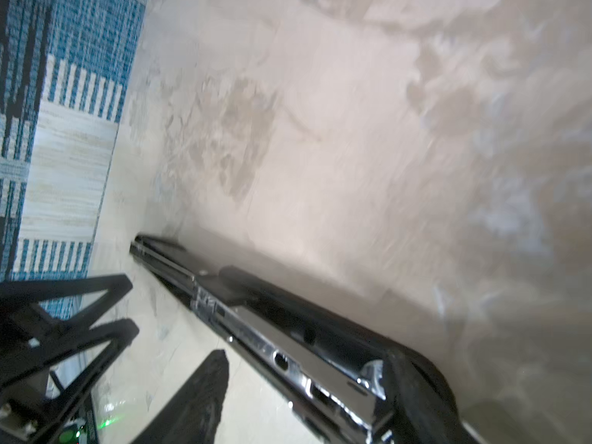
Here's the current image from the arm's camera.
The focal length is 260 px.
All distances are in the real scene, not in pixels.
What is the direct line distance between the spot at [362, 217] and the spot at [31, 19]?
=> Roughly 59.8 centimetres
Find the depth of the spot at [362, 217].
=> Roughly 12.3 centimetres
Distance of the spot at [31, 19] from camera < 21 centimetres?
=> No
